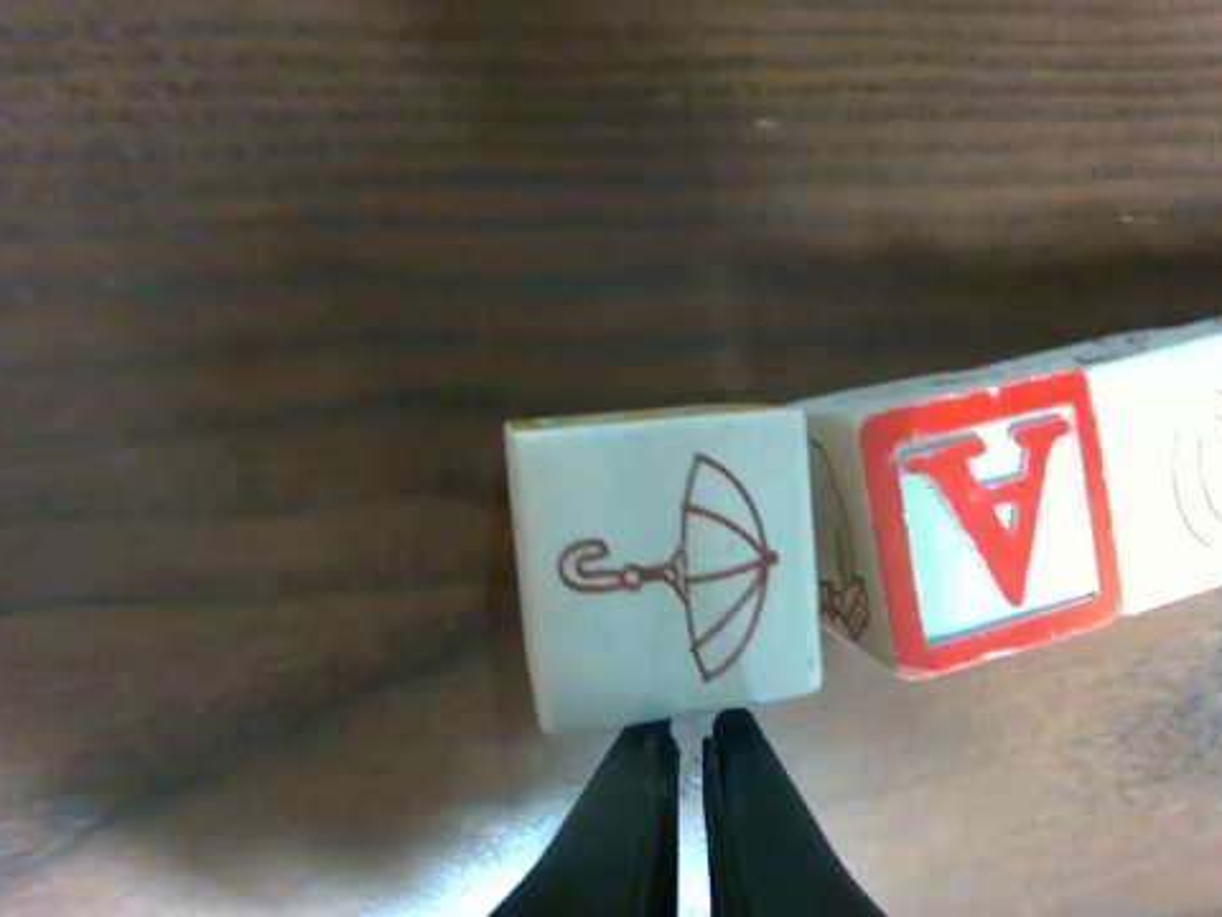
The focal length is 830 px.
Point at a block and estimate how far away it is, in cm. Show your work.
Position in the image: (660, 495)
Edge pixels: (654, 413), (677, 713)
Apparent span = sqrt((677 - 654)^2 + (713 - 413)^2) = 301 px
Physical span: about 3.0 cm
Distance from the camera = focal length * physical span / apparent span = 830 * 3.0 / 301 = 8.3 cm
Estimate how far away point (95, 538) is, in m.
0.096
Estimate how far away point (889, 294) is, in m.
0.118
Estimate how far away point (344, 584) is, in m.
0.103
